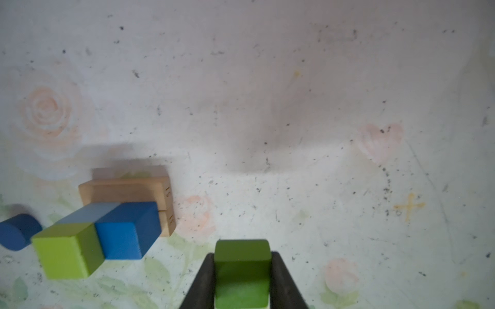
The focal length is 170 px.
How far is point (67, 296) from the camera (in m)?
0.20
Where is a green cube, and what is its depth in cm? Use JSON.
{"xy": [67, 247], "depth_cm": 11.1}
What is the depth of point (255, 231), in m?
0.17
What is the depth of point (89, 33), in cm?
13.3
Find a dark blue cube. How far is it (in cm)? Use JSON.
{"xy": [128, 229], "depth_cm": 12.4}
